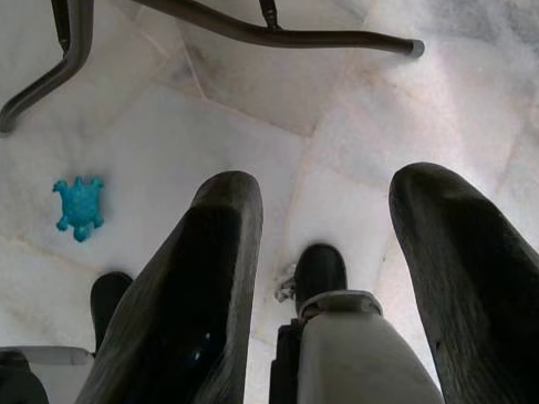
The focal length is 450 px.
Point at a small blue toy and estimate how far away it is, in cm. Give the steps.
Position in the image: (79, 206)
Opposite edges: (78, 176), (78, 240)
Apparent span = 240 - 176 = 64 px
Actual span ≈ 9.2 cm
Depth = focal length · actual span / apparent span = 450 · 9.2 / 64 = 64.7 cm
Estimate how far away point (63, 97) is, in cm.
67.6
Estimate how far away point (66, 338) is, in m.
0.642
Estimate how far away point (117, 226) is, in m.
0.651
